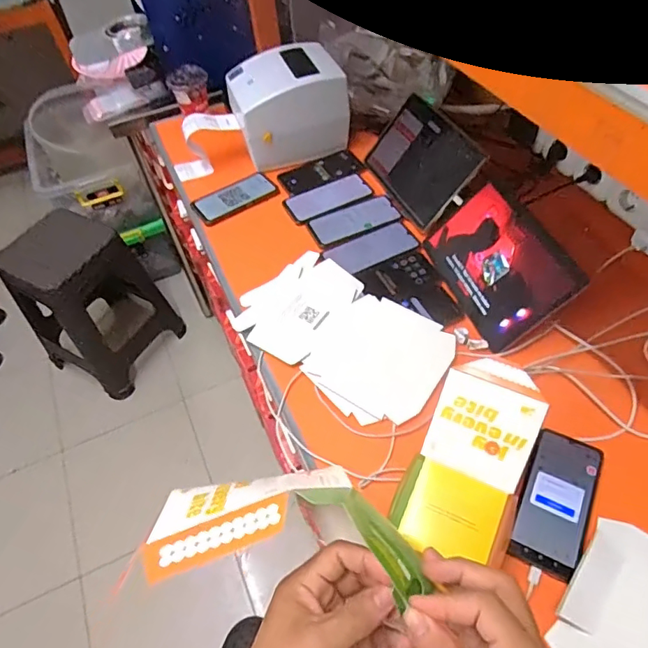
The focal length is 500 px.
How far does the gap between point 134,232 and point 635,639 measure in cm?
185.1

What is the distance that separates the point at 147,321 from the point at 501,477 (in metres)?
1.579

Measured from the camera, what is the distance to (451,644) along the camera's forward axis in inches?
12.18

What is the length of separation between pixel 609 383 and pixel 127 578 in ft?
4.229

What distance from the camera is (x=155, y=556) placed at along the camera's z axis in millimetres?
334

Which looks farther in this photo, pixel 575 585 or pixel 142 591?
pixel 142 591

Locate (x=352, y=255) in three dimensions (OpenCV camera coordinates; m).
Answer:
(0.051, -0.124, 0.901)

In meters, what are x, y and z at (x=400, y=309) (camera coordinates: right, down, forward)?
(0.124, -0.023, 0.811)

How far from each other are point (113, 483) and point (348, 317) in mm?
1313

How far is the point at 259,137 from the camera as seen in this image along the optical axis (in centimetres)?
102.4

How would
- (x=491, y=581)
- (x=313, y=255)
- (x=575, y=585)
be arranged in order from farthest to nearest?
(x=313, y=255), (x=575, y=585), (x=491, y=581)

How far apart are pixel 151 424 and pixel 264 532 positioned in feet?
5.182

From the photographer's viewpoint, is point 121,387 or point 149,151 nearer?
point 149,151

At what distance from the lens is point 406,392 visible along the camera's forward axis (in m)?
0.714

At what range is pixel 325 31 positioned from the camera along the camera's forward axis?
3.766 feet

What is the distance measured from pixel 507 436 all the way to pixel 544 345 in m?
0.281

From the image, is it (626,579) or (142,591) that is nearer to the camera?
(626,579)

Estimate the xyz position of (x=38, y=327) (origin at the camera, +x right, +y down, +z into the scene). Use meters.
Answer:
(-1.060, 0.012, 1.855)

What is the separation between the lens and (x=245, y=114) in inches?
38.63

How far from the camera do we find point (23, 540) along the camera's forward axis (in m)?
1.604

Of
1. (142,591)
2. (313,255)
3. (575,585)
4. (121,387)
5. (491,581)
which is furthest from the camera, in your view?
(121,387)

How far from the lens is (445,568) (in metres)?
0.350

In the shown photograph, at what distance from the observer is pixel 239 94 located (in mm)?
1035
